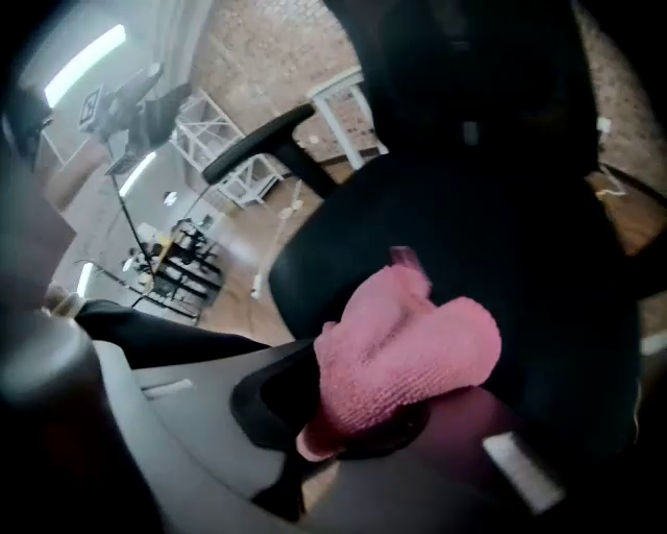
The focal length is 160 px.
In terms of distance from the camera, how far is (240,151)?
0.607ft

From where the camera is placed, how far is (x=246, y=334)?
1.014m

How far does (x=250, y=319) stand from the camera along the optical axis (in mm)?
1070

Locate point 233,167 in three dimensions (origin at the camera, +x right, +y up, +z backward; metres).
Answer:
(-0.148, 0.142, -0.190)

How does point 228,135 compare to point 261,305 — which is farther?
point 228,135

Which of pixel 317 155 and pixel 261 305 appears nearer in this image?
pixel 261 305

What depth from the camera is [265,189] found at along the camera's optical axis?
2.337 m

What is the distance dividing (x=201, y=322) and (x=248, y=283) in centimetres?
94.5

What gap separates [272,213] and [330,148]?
1.031 m

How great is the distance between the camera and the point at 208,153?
1.599 meters

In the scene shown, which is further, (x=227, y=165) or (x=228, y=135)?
(x=228, y=135)

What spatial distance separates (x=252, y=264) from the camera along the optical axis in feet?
4.754

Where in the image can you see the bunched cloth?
[408, 347]

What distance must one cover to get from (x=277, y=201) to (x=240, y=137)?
1299 millimetres

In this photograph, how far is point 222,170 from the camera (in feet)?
0.589

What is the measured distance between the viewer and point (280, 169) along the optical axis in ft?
7.406

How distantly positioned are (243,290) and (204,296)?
2.865 feet

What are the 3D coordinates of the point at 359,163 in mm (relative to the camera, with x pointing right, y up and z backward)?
(177, 690, -980)

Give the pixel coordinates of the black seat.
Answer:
(501, 250)
